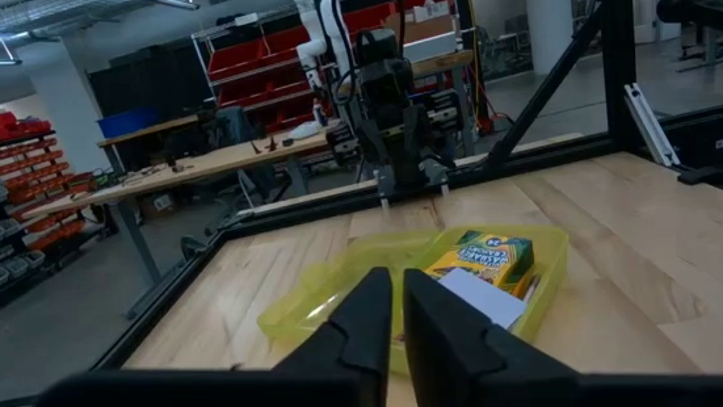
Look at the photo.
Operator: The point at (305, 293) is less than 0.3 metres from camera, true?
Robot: no
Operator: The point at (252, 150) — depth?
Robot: Its depth is about 235.0 centimetres.
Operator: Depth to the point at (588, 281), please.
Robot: 40.4 centimetres from the camera.
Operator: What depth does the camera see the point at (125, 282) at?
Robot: That's 339.4 centimetres.
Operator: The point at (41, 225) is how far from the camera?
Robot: The point at (41, 225) sits about 450.9 centimetres away.
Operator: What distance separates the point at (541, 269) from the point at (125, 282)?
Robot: Around 367.4 centimetres.
